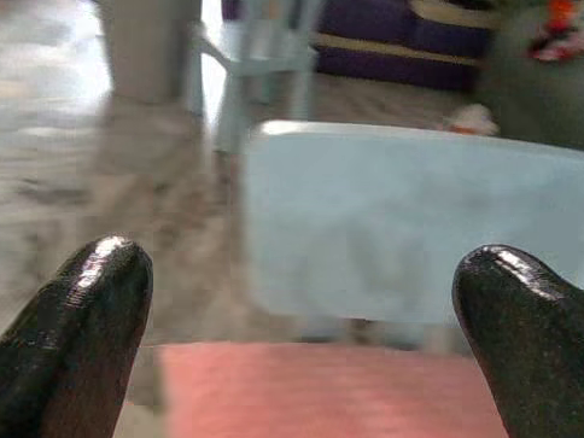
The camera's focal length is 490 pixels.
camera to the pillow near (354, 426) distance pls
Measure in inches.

Its depth is about 16.3 in.

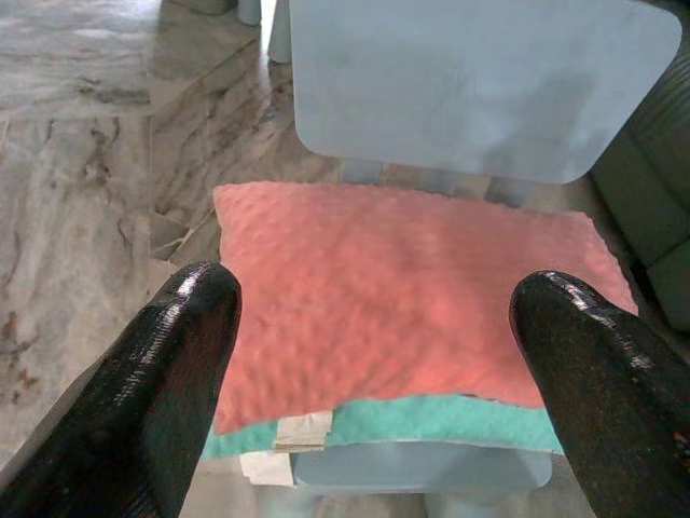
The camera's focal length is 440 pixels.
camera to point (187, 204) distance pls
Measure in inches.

Its depth is about 40.2 in.

